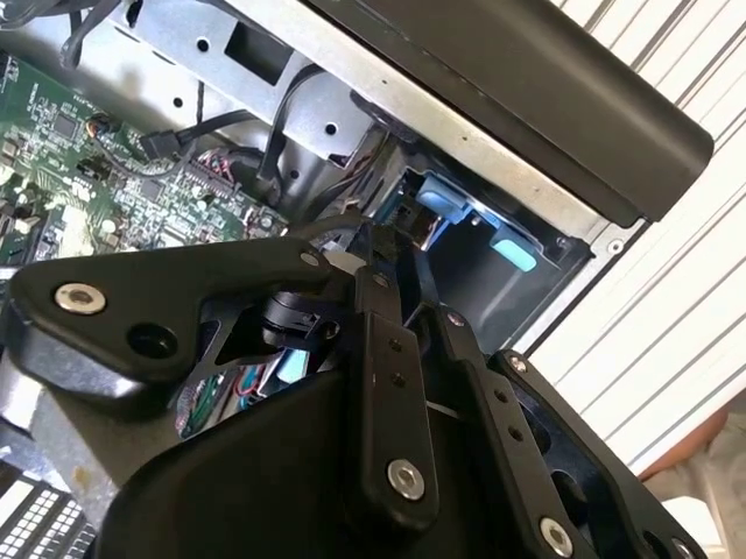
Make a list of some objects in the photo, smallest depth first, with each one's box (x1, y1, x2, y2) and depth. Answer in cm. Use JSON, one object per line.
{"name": "black cable connector", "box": [139, 130, 183, 161], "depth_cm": 25.3}
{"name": "green circuit board", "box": [0, 52, 287, 266], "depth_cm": 29.2}

